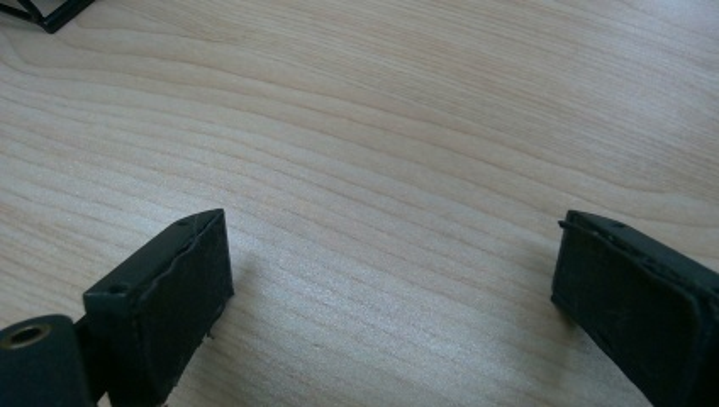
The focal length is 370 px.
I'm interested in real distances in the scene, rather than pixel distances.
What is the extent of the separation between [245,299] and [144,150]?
0.208 feet

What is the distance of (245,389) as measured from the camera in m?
0.089

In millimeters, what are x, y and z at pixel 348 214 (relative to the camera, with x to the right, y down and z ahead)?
(-3, 3, 110)

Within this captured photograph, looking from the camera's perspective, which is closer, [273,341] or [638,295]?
[638,295]

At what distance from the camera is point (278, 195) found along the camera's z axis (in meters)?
0.113

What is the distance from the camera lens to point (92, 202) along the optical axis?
0.369ft

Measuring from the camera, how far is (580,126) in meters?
0.124

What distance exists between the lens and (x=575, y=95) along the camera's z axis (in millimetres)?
130

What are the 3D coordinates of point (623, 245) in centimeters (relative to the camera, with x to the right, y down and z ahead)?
(4.9, 0.8, 6.7)

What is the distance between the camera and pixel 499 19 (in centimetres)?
14.9

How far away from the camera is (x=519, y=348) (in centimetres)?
9.2

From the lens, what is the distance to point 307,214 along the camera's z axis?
0.110 meters

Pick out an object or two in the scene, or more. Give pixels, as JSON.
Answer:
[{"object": "wire rack", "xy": [43, 14]}]

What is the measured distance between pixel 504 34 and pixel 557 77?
2.7cm

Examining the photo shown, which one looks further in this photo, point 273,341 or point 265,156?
point 265,156

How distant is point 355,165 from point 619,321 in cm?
7.8

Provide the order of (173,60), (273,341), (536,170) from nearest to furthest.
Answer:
(273,341) → (536,170) → (173,60)
